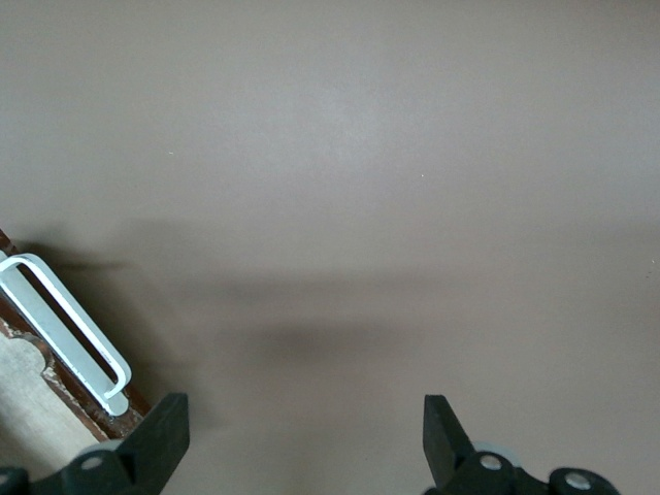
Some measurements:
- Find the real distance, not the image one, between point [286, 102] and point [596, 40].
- approx. 399 mm
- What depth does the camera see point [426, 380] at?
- approx. 588 mm
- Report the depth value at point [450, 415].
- approx. 131 mm
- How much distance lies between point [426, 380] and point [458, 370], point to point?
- approx. 49 mm
